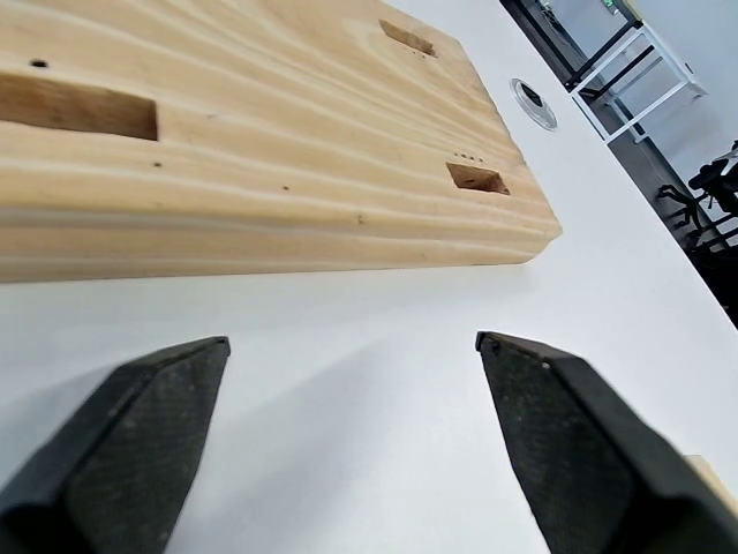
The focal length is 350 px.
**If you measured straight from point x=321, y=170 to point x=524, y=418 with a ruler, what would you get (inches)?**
3.6

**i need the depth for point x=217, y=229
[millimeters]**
93

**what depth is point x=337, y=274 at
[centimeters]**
14.1

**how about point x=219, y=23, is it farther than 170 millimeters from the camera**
No

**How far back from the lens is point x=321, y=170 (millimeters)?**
112

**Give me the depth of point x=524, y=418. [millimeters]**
78

